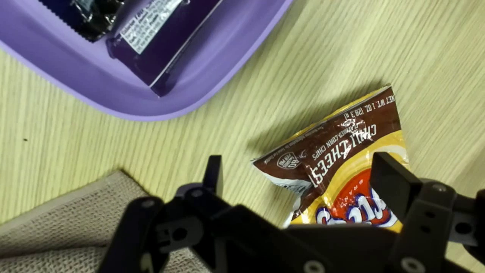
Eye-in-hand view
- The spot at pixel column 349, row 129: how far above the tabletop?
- 0.023 metres
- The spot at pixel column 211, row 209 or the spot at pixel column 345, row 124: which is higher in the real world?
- The spot at pixel column 211, row 209
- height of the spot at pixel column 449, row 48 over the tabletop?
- 0.000 metres
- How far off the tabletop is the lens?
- 0.209 metres
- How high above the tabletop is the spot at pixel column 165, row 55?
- 0.028 metres
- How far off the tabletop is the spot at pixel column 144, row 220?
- 0.131 metres
